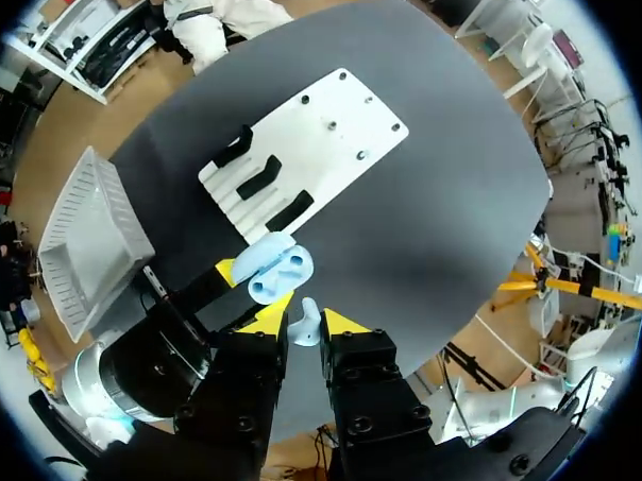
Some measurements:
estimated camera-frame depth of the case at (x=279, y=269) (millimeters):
150
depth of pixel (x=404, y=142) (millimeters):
314
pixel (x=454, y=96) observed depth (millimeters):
319
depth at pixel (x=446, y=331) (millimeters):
338
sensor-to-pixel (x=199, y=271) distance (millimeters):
302
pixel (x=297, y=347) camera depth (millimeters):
318
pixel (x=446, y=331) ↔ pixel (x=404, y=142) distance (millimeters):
335
